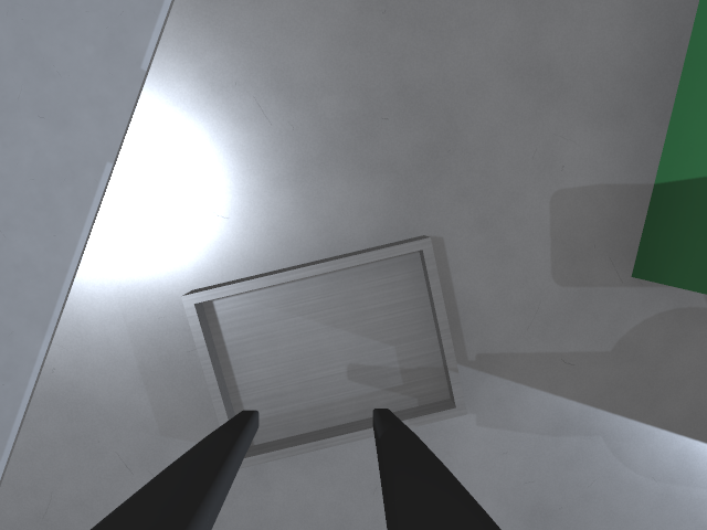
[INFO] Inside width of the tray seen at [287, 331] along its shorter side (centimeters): 6.9
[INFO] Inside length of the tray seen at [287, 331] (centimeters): 9.4
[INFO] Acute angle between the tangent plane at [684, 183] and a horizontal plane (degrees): 90
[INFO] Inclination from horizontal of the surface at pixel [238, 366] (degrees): 0
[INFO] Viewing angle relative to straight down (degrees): 8
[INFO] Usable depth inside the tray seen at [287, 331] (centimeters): 0.9
